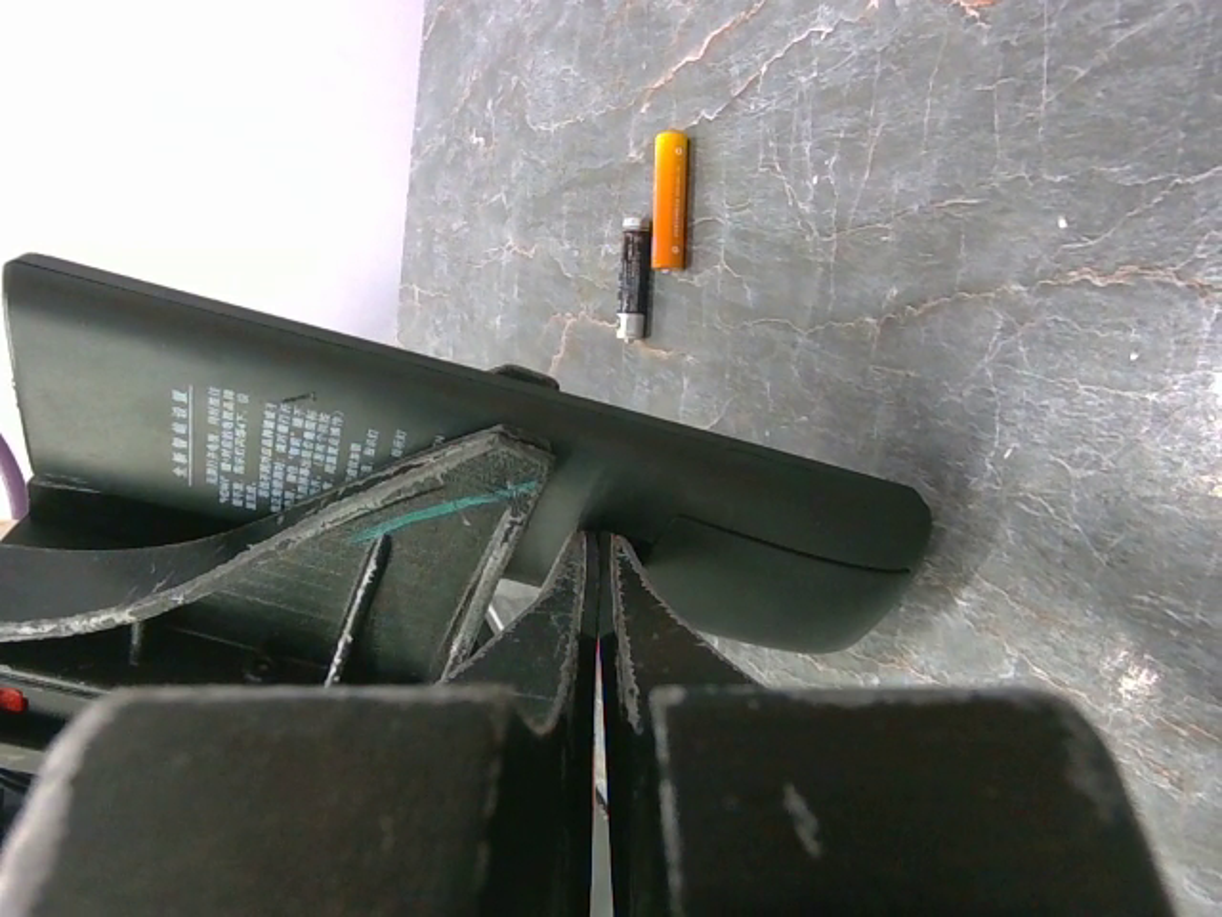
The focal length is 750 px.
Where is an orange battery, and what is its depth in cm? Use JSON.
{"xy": [673, 144], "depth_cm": 23.6}
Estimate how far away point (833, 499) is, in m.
0.153
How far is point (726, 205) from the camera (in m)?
0.226
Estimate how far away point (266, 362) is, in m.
0.130
